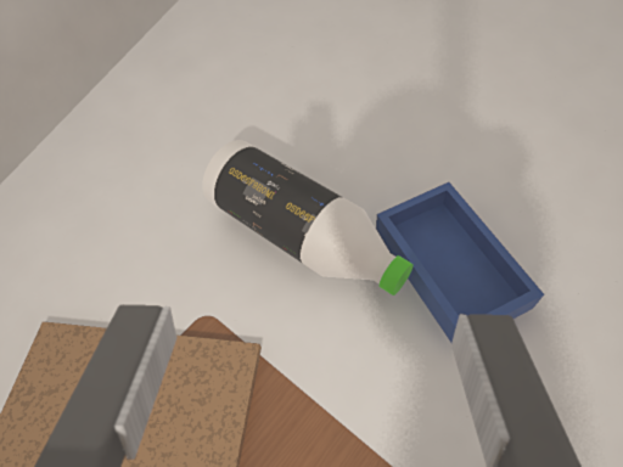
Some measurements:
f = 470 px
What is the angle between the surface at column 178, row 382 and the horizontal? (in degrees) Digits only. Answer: 0
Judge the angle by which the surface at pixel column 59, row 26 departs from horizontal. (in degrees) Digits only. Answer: 90
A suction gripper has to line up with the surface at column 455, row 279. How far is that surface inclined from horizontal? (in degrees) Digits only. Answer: 0
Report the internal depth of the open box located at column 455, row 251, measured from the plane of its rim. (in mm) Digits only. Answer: 21
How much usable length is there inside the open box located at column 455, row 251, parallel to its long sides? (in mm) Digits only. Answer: 114
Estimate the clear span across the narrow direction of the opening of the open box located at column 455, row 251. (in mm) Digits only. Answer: 62
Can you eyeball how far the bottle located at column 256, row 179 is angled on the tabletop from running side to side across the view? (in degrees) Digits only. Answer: 38
